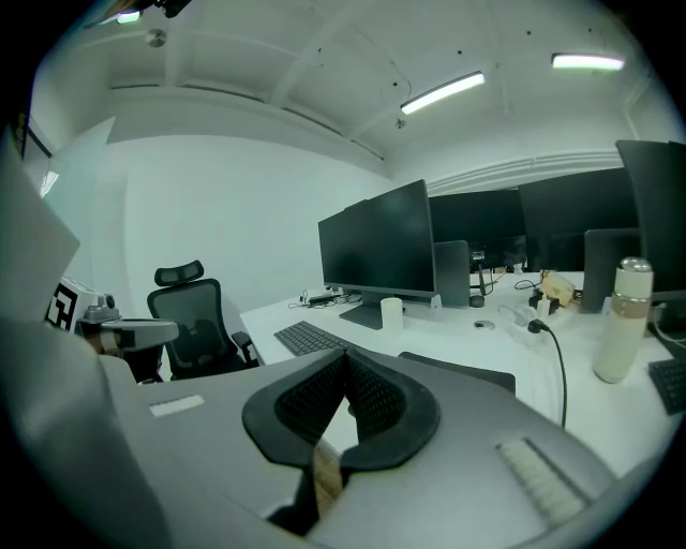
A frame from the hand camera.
Query: I wonder if the keyboard at pixel <312, 338> is further away from the camera than the spot at <366, 307>. (Y/N)
Result: N
Query: I wonder if the spot at <309, 199> is further away from the camera than the spot at <356, 145>. (Y/N)
Result: N
Query: I wonder if the spot at <474, 188> is further away from the camera than the spot at <271, 243>. (Y/N)
Result: Y
Query: I wonder if the spot at <486, 276> is further away from the camera than the spot at <338, 183>. (Y/N)
Result: N
Query: distance from the keyboard at pixel <312, 338> to the spot at <366, 307> (m)?
Result: They're about 0.31 m apart.
